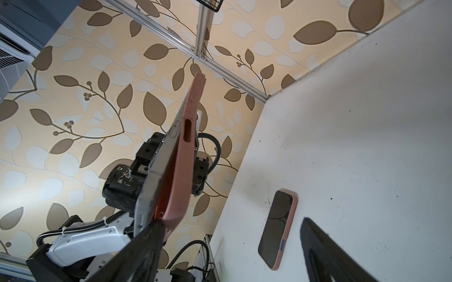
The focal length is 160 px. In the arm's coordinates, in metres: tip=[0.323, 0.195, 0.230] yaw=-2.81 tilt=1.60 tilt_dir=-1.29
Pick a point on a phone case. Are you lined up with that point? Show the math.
Phone case: at (182, 168)
Where the gripper would land, going straight down: below the picture
Gap right in the picture ~ 0.012 m
Gap up in the picture ~ 0.012 m
Picture right, in the arm's axes = (cos(yaw), sin(yaw)) = (cos(-2.81), sin(-2.81)) = (-0.946, -0.326)
Picture up, in the arm's axes = (-sin(yaw), cos(yaw)) = (0.326, -0.946)
Move = gap right * picture right + gap up * picture up = 0.012 * (-0.946, -0.326) + 0.012 * (0.326, -0.946) = (-0.007, -0.015) m
Goal = tip + move = (0.323, 0.195) + (-0.007, -0.015) = (0.316, 0.180) m
Distance to move = sqrt((-0.007)**2 + (-0.015)**2) = 0.017 m
Lined up (within 0.02 m)? 0.017 < 0.02, so yes
